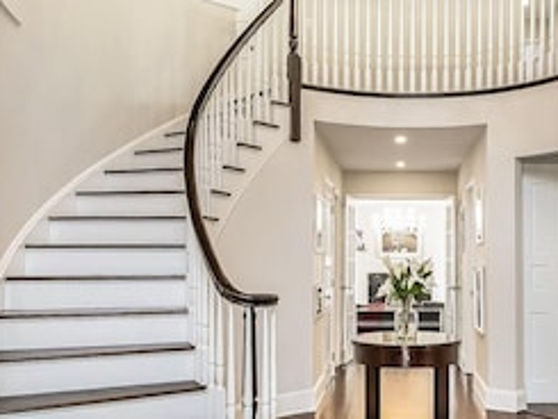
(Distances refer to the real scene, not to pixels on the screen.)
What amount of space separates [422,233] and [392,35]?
26.8ft

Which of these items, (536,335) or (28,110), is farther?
(536,335)

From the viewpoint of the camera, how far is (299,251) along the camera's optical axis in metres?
6.14

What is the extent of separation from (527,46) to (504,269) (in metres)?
1.87

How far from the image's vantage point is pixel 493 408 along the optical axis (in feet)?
19.9

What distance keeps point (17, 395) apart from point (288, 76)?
319 cm

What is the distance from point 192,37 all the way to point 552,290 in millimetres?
4125

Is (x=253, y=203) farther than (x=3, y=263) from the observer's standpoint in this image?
Yes

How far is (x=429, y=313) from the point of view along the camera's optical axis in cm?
1282

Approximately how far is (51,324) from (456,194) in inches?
231

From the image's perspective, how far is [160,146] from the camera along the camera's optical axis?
6.58 meters

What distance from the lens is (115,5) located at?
6.35 m

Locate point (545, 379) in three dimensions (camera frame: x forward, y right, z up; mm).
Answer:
(6137, 2313, -1473)

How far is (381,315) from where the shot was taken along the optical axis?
42.1 ft

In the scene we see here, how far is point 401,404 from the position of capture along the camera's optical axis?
6.56 m

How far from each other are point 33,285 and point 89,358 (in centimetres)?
78

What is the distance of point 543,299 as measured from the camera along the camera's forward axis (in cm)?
616

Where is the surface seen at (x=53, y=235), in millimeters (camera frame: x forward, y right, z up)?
(5290, -1457, -170)

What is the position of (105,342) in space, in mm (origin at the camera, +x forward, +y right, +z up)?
(4431, -939, -749)

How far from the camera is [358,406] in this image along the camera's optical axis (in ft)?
21.2
